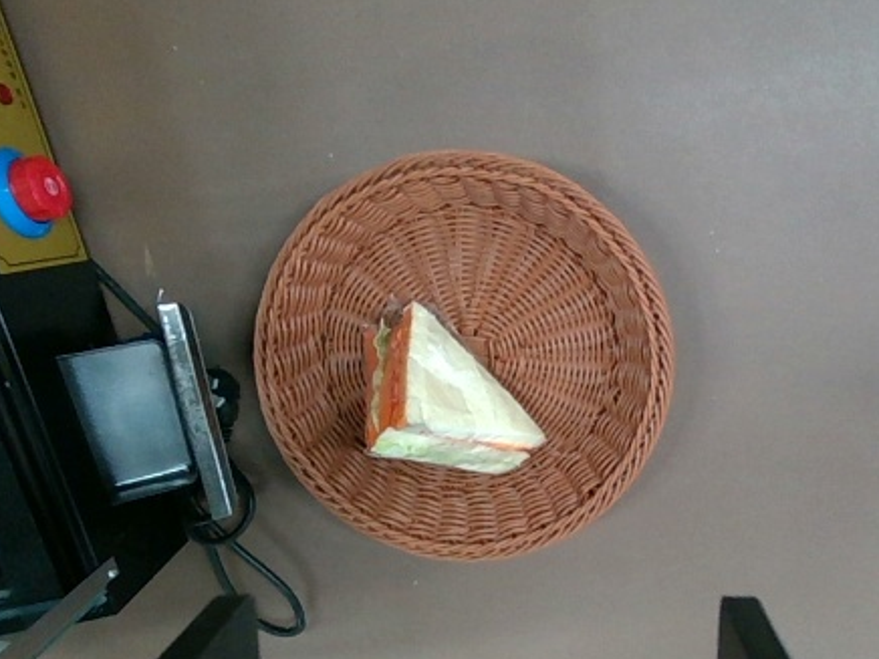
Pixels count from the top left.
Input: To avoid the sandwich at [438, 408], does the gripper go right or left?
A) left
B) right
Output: B
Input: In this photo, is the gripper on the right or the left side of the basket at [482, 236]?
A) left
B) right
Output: B
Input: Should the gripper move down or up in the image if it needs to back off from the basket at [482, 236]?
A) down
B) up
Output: A
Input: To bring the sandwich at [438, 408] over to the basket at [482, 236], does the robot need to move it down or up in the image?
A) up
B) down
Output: A
